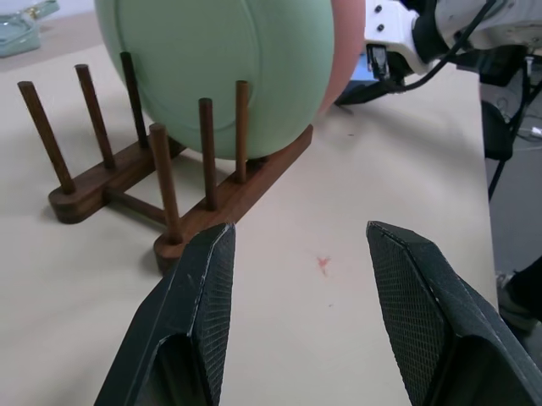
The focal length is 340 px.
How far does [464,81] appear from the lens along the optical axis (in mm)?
543

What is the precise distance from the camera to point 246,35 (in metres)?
0.191

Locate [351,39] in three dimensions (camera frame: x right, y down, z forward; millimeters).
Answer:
(57, -117, 236)

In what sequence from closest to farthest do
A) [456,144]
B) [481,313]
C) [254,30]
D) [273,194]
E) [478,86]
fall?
[481,313]
[254,30]
[273,194]
[456,144]
[478,86]

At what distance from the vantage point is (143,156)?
27.4 centimetres

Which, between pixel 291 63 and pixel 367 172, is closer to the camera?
pixel 291 63

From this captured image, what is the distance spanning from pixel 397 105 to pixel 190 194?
1.034ft

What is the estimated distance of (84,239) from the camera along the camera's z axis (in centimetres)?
22.0

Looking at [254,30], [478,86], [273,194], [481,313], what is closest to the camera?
[481,313]

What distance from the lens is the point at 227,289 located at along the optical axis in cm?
8.7

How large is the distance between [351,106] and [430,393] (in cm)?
40.4

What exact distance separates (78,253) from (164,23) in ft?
0.514

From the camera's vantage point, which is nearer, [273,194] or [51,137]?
[51,137]

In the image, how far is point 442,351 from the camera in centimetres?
6.1

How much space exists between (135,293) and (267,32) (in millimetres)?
165

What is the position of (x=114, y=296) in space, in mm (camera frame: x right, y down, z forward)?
(-88, 52, 188)

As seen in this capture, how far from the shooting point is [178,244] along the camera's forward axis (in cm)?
20.0

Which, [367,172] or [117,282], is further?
[367,172]

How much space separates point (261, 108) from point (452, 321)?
18.2 cm

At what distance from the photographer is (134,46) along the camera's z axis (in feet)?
0.775

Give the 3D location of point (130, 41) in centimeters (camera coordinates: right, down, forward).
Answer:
(-9.9, -11.5, 23.6)

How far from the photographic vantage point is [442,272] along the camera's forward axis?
7.0 centimetres

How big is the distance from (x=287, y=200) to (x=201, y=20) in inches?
5.49
